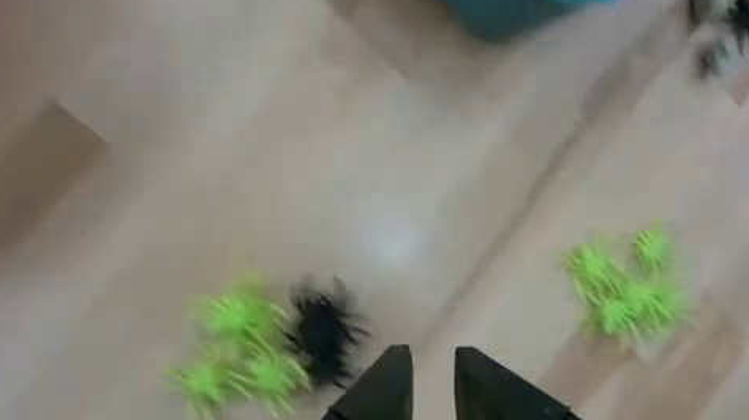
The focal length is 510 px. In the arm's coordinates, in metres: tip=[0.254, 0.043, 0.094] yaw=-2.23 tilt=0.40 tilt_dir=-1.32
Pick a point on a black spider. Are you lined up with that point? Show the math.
Black spider: at (326, 335)
Where the gripper would land: (350, 318)
Gap right in the image ≈ -0.011 m
Gap up in the image ≈ -0.006 m
Image right, in the arm's axes = (cos(yaw), sin(yaw)) = (cos(-2.23), sin(-2.23)) = (-0.612, -0.790)
Image up, in the arm's axes = (-sin(yaw), cos(yaw)) = (0.790, -0.612)
Move = gap right × image right + gap up × image up = -0.011 × (-0.612, -0.790) + (-0.006) × (0.790, -0.612) = (0.002, 0.012) m
Target = tip + move = (0.254, 0.043) + (0.002, 0.012) = (0.256, 0.055) m
Distance to move = √(0.002² + 0.012²) = 0.012 m
Lined up (within 0.02 m)? 0.012 < 0.02, so yes
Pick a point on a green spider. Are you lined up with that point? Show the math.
Green spider: at (653, 242)
Where the gripper would land: (350, 318)
Gap right in the image ≈ 0.145 m
Gap up in the image ≈ 0.032 m
Image right, in the arm's axes = (cos(yaw), sin(yaw)) = (cos(-2.23), sin(-2.23)) = (-0.612, -0.790)
Image up, in the arm's axes = (-sin(yaw), cos(yaw)) = (0.790, -0.612)
Move = gap right × image right + gap up × image up = 0.145 × (-0.612, -0.790) + 0.032 × (0.790, -0.612) = (-0.063, -0.134) m
Target = tip + move = (0.254, 0.043) + (-0.063, -0.134) = (0.191, -0.091) m
Distance to move = √((-0.063)² + (-0.134)²) = 0.148 m
Lined up (within 0.02 m)? 0.148 ≥ 0.02, so no
